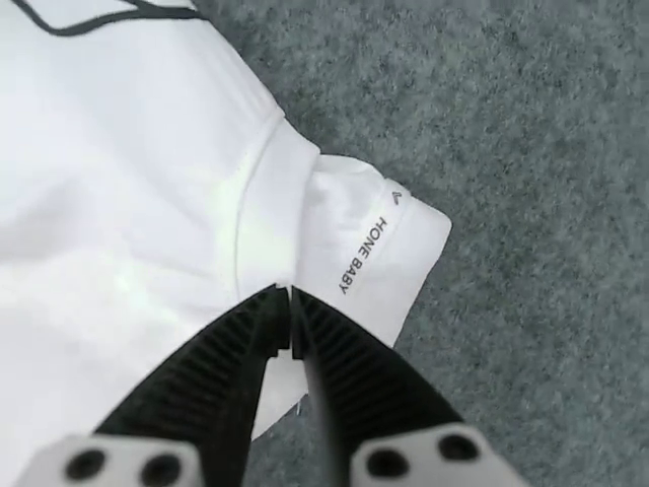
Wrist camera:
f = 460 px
Seen from the camera, of the surface at (545, 289) and the surface at (194, 470) the further one is the surface at (545, 289).
Checking the surface at (206, 342) against the surface at (639, 239), the farther from the camera turns out to be the surface at (639, 239).
The photo places the surface at (291, 450) at a depth of 203 millimetres.
Relative to the camera, the surface at (473, 344) sits at a depth of 222 millimetres.
The depth of the surface at (299, 411) is 201 millimetres.
